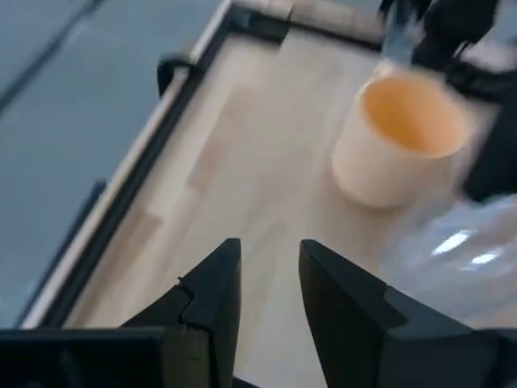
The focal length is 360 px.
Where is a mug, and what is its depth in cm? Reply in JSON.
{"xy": [408, 126], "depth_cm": 30.8}
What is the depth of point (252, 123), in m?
0.377
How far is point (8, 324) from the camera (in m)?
1.176
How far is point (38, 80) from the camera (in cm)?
171.3
